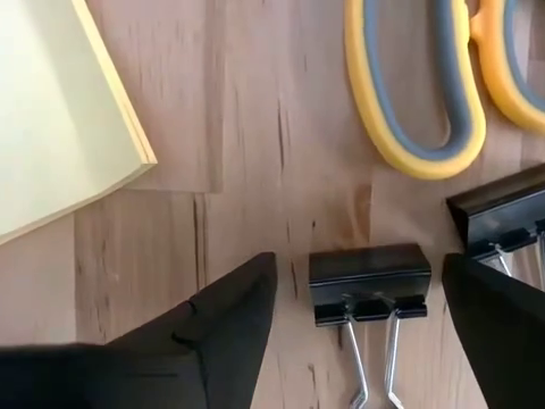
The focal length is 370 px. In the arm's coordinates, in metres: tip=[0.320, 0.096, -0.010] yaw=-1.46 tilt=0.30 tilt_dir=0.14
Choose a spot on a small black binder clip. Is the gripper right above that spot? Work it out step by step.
Small black binder clip: at (369, 282)
Spot straight below the gripper: (364, 267)
Offset right in the image ≈ 0.000 m
Offset up in the image ≈ -0.002 m
Image right, in the arm's axes = (cos(yaw), sin(yaw)) = (cos(-1.46), sin(-1.46)) = (0.111, -0.994)
Image up, in the arm's axes = (-sin(yaw), cos(yaw)) = (0.994, 0.111)
Move = offset right × image right + offset up × image up = 0.000 × (0.111, -0.994) + (-0.002) × (0.994, 0.111) = (-0.002, 0.000) m
Target = tip + move = (0.320, 0.096) + (-0.002, 0.000) = (0.318, 0.096) m
Distance to move = √((-0.002)² + 0.000²) = 0.002 m
Lined up (within 0.02 m)? 0.002 < 0.02, so yes
